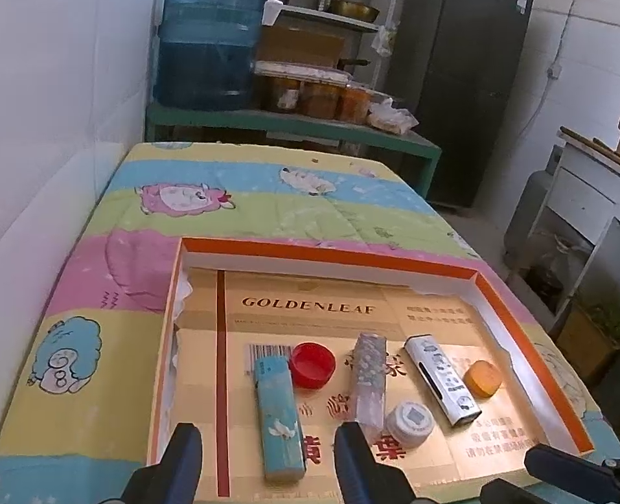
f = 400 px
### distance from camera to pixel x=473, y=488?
About 18.4 cm from the camera.

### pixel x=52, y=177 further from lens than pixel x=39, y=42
Yes

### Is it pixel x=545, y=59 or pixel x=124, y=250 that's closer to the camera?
Looks like pixel x=124, y=250.

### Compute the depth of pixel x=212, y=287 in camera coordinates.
The depth is 32.2 cm.

